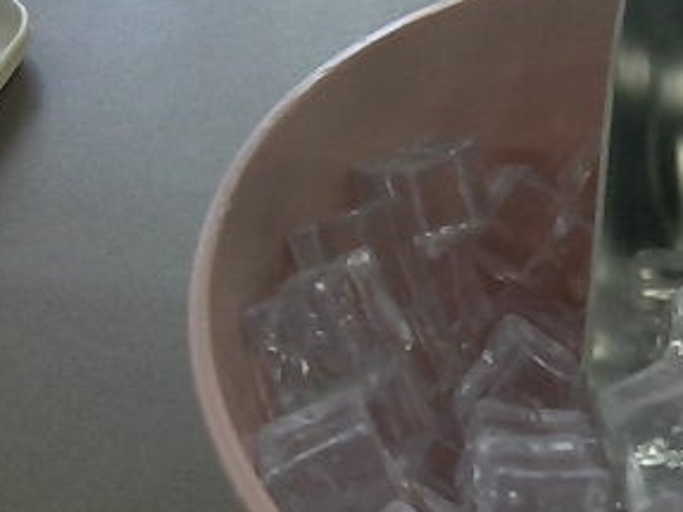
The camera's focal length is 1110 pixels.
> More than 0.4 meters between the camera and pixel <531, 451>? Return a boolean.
False
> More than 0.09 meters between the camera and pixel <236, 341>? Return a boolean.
True
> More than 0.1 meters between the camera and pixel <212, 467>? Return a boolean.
True
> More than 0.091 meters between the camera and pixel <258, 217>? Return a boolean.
True
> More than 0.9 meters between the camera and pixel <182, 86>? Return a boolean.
False
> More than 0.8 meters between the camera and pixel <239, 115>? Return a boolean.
False
